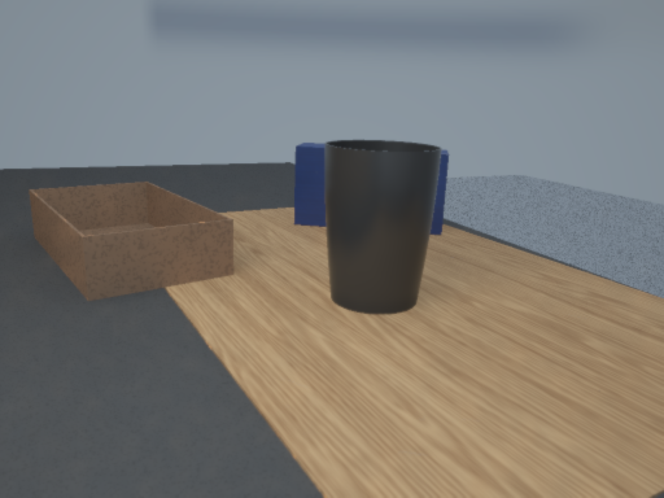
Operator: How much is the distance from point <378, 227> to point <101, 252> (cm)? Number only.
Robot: 19.7
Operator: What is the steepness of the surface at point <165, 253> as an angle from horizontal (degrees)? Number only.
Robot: 90
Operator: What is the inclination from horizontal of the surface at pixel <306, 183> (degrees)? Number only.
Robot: 90
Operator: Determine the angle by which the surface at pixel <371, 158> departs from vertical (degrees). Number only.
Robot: 1
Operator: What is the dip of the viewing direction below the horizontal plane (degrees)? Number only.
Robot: 16
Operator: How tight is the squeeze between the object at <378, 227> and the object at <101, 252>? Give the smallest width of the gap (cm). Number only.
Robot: 8.4
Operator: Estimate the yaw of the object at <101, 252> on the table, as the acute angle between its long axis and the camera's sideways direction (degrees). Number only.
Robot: 53
